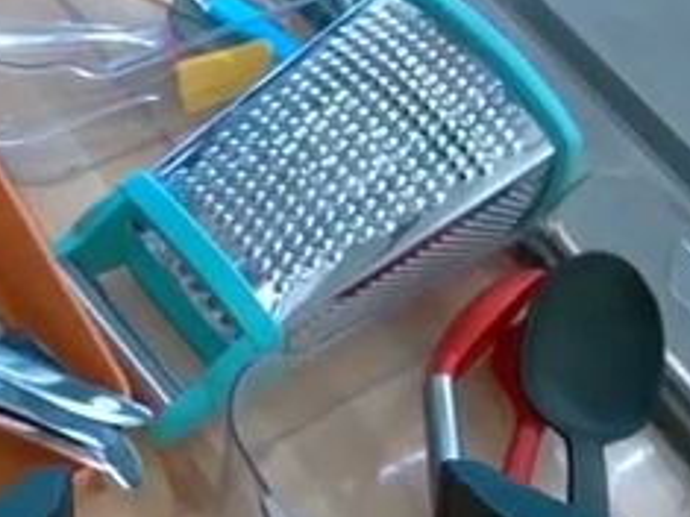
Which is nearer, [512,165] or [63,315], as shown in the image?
[63,315]

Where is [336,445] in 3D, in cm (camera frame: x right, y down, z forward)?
(-0.6, 9.5, 48.7)

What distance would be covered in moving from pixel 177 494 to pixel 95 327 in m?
0.091

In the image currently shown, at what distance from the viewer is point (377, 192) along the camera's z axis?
1.511 feet

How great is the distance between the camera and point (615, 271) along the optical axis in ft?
1.661

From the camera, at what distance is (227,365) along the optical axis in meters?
0.419

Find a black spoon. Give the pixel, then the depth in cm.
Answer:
(585, 356), 48.3 cm

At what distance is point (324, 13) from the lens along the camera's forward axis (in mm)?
638

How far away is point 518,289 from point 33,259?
233mm

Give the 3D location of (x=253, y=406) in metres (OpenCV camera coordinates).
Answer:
(-0.047, 0.076, 0.484)

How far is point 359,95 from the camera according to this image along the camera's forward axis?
1.579ft

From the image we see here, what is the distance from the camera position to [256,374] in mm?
442

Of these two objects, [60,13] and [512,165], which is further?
[60,13]

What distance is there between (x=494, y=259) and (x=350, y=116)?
0.121m

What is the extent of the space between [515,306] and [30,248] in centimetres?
23.6

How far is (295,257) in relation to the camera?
17.25 inches

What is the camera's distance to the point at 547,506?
0.311 feet

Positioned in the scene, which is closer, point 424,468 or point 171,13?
point 424,468
